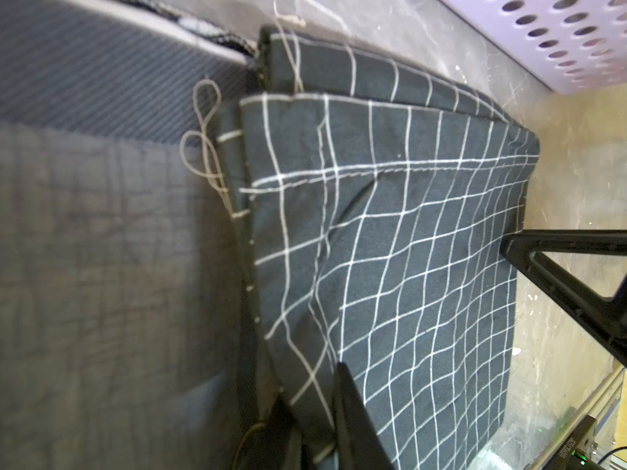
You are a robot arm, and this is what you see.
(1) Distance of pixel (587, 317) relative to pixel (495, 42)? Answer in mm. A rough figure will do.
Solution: 156 mm.
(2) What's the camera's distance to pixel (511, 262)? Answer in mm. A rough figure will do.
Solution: 175 mm.
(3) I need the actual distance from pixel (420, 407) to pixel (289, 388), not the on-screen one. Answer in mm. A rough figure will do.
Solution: 111 mm.
